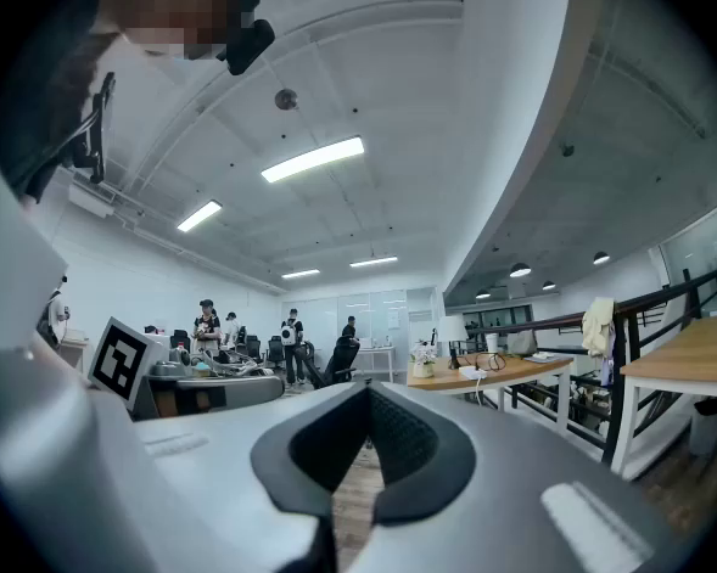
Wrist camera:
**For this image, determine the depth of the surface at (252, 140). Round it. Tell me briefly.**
About 2.1 m.

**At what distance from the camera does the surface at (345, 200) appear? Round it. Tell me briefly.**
Depth: 3.6 m.

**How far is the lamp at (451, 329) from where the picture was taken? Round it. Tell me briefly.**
The camera is 1.1 m from the lamp at (451, 329).

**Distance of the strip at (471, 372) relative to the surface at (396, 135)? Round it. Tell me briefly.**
About 3.0 m.

